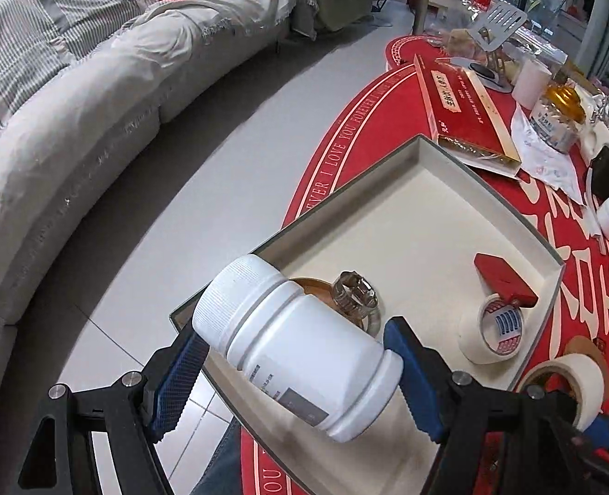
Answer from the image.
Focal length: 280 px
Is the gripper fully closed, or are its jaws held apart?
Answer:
Held apart, around an object
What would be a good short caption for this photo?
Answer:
Robot gripper with a white bottle above a tray
Camera-to-shallow white tray at (488, 191) range? Report lengths in cm. Just the number.
Answer:
23.1
Which of these is closer to the viewer: the surface at (244, 453) or the surface at (117, 218)?
Answer:
surface at (244, 453)
Depth check: which is nearer the camera, the surface at (177, 177) or the white plastic bottle at (298, 344)?
Answer:
white plastic bottle at (298, 344)
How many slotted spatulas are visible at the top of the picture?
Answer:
There is one slotted spatula.
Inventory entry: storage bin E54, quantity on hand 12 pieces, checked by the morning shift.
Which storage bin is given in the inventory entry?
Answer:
E54
In this picture, how far from the camera is the surface at (118, 130)? Report lengths in cm. Just the number.
Answer:
57.3
